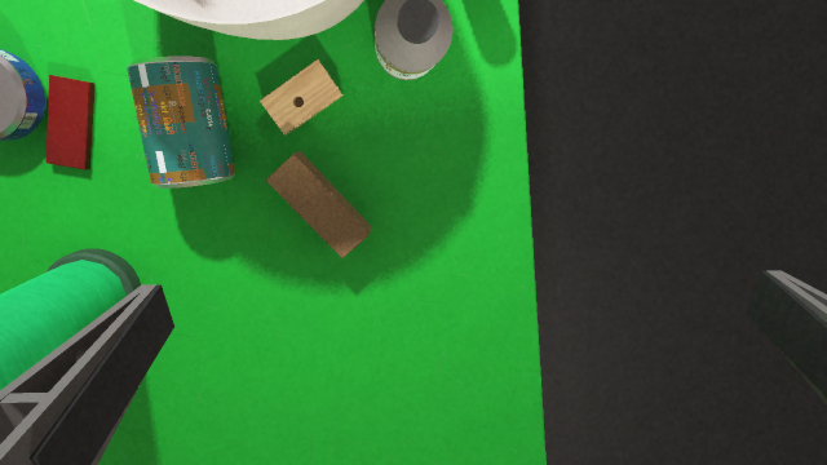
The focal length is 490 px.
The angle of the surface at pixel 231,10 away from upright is 90 degrees.
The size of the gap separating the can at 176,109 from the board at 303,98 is 0.03 meters.
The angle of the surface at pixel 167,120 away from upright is 90 degrees.
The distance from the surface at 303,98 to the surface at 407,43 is 0.14 meters.
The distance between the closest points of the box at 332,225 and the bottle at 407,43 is 0.12 meters.
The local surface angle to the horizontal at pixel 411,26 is 0 degrees.
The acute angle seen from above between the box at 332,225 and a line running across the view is 48 degrees.
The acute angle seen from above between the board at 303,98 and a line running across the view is 34 degrees.
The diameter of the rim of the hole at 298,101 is 0.01 meters.
